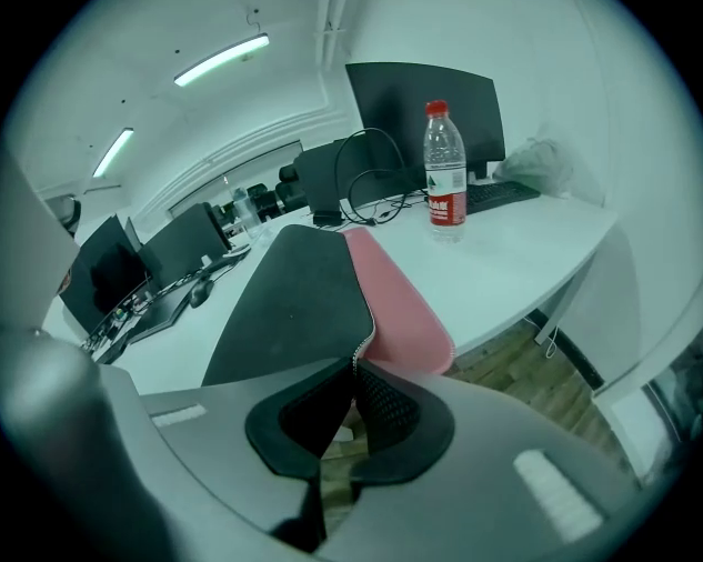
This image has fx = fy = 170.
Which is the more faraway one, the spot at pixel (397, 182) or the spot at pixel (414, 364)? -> the spot at pixel (397, 182)
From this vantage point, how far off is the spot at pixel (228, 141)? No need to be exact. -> approximately 1925 mm
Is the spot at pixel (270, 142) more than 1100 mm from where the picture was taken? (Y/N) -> Y
